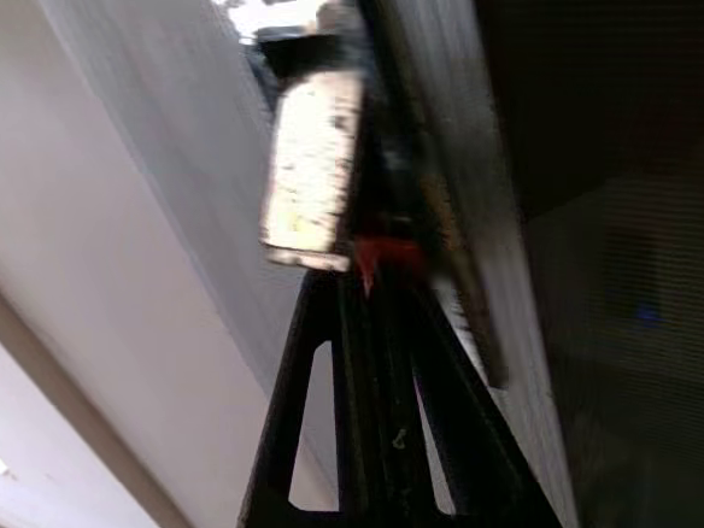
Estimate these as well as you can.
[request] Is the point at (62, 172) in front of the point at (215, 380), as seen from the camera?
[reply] yes
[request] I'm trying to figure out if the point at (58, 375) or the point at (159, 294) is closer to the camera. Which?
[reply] That's the point at (159, 294).
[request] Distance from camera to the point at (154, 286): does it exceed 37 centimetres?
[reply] yes
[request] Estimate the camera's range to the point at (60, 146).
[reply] It's roughly 58.4 centimetres from the lens.
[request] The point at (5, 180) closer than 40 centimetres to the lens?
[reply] no
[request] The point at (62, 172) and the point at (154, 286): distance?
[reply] They're about 12.6 centimetres apart.
